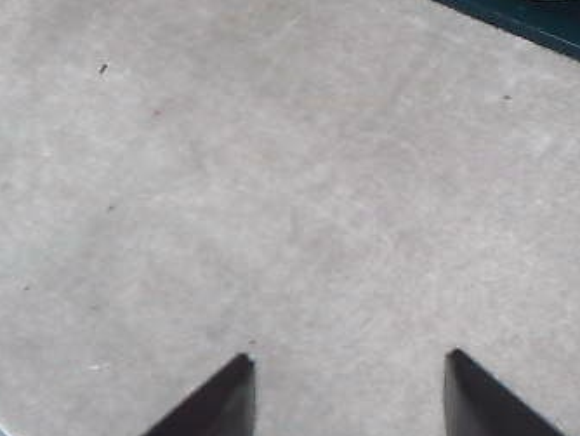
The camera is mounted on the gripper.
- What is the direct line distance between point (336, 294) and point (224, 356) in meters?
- Between point (336, 294) and point (224, 356), the distance is 0.051 meters.
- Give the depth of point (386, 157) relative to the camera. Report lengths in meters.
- From the viewpoint of this photo, point (386, 157) is 0.324 meters away.
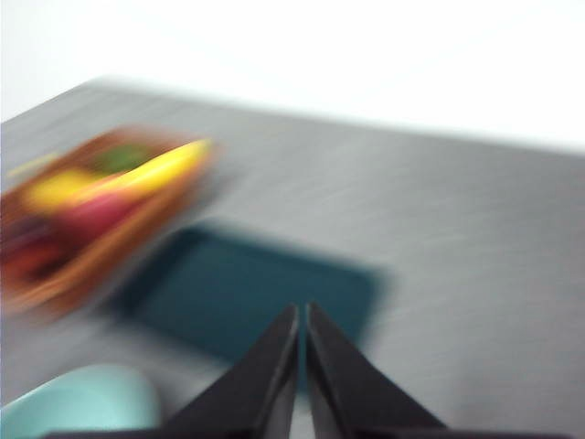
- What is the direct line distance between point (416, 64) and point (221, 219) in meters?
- Between point (416, 64) and point (221, 219), the distance is 0.395 meters.
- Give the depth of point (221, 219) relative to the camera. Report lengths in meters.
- From the viewpoint of this photo, point (221, 219) is 0.554 meters away.
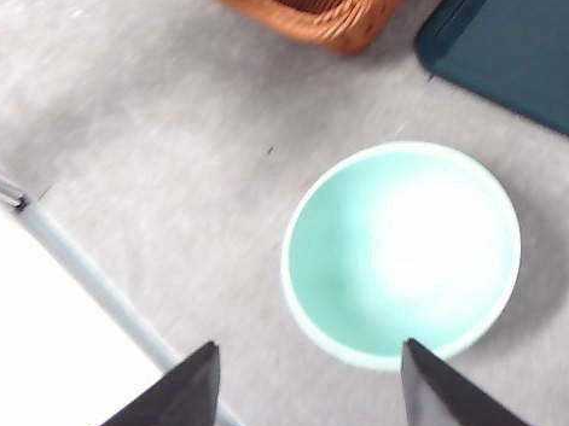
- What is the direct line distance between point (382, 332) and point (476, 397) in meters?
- Between point (382, 332) and point (476, 397), the distance is 0.209 meters.
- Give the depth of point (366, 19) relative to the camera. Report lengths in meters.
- From the viewpoint of this photo, point (366, 19) is 0.369 meters away.
